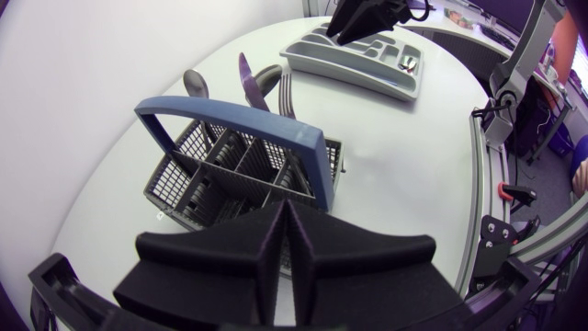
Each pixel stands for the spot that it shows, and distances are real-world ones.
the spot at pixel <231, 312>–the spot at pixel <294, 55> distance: 52.5 cm
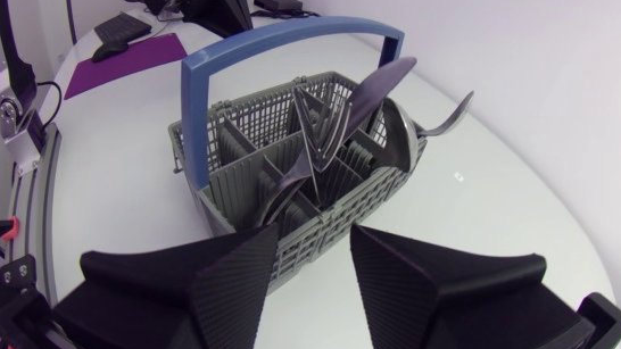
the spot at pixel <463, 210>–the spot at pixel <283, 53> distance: 54.6 cm
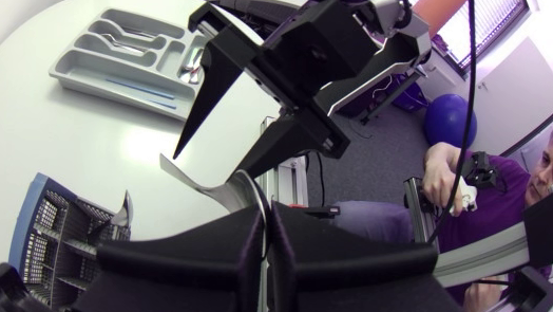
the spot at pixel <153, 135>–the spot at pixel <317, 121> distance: 36.7 cm
